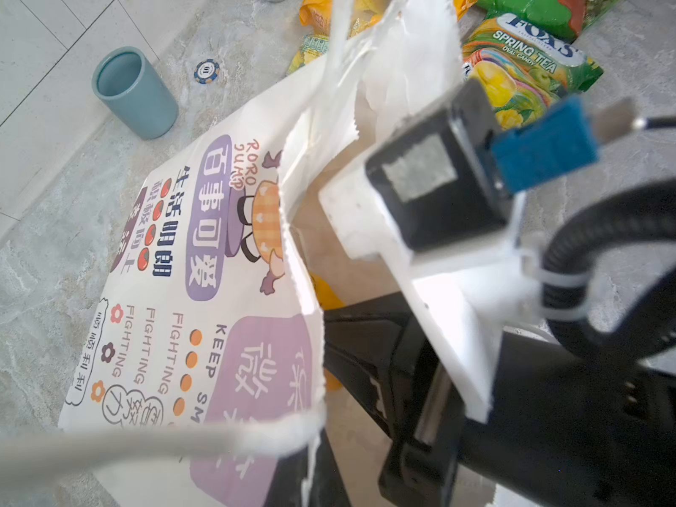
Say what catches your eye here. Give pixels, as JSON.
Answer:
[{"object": "blurred cord handle", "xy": [85, 448]}]

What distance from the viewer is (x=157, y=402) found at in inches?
5.11

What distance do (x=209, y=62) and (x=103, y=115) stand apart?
188mm

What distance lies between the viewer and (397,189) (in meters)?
0.072

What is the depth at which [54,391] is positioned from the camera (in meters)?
0.294

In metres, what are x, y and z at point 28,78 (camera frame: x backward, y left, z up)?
(-0.351, 0.426, 0.226)

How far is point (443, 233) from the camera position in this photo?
0.072m

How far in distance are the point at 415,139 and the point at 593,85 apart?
42.2 cm

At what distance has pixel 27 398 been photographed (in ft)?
0.963

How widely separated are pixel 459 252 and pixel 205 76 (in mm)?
483

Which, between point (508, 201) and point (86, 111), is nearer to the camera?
point (508, 201)

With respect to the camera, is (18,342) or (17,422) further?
(18,342)

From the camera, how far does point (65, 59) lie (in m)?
0.373

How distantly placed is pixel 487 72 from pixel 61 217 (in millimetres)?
566

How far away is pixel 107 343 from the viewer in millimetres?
166

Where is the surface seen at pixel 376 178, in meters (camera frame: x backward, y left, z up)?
(-0.072, -0.009, 0.017)

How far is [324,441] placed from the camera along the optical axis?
7.8 centimetres
